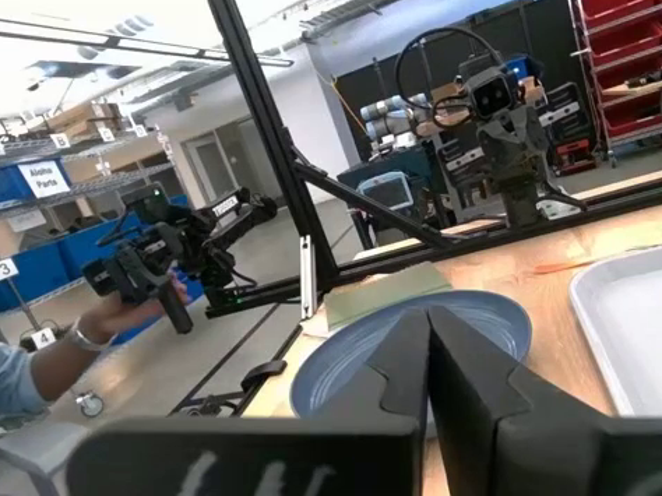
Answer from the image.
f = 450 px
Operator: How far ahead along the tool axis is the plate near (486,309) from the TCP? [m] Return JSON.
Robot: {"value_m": 0.322}
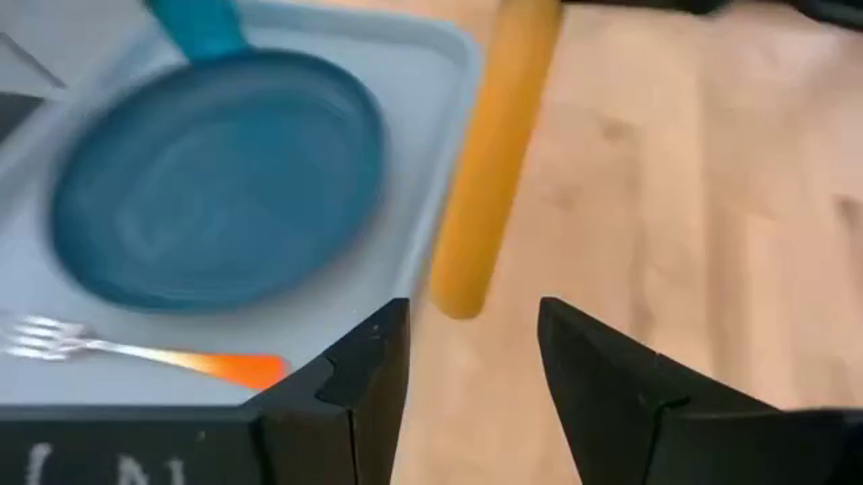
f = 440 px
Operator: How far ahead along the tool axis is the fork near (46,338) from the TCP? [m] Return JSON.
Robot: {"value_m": 0.152}
